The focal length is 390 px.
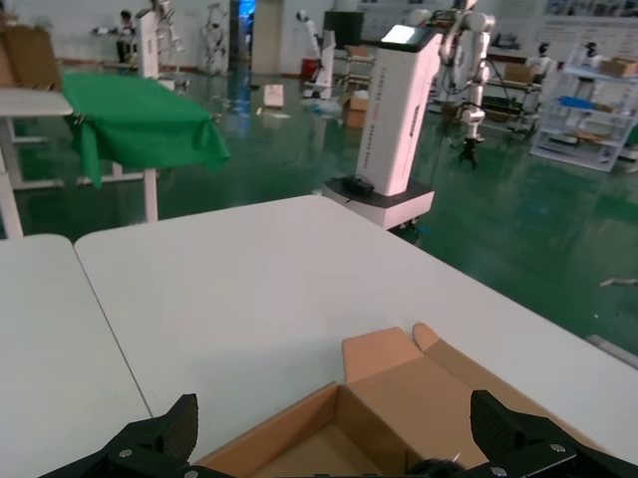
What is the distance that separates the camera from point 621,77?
3.82 metres

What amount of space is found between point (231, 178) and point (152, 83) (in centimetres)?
87.1

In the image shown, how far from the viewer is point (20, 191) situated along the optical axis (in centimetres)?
247.4

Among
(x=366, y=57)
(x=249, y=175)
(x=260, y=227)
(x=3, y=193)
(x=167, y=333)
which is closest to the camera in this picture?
(x=167, y=333)

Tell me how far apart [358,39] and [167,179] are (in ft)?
12.81

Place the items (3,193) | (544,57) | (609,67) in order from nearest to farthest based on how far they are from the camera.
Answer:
(3,193) < (609,67) < (544,57)

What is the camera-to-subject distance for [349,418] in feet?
1.32

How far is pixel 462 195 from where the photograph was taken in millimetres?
3270

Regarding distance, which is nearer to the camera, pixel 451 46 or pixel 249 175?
pixel 451 46

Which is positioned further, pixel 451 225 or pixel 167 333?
pixel 451 225

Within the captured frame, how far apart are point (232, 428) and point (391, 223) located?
1.82m

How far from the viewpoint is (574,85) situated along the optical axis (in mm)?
4224

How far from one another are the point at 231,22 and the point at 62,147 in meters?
3.34

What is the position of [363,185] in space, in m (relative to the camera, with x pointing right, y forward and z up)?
(0.241, 2.223, 0.316)

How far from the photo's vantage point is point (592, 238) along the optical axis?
277.9 centimetres

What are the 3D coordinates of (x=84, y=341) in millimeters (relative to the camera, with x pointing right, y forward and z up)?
(-299, 489, -126)

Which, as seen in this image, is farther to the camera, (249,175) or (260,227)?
(249,175)

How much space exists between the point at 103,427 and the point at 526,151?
16.880 feet

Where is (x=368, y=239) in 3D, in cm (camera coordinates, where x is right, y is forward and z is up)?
(9.9, 81.7, 0.4)

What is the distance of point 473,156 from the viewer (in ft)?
7.78

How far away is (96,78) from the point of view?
2.14 meters

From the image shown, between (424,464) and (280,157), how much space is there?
3.35 meters

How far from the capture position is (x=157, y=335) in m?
0.51
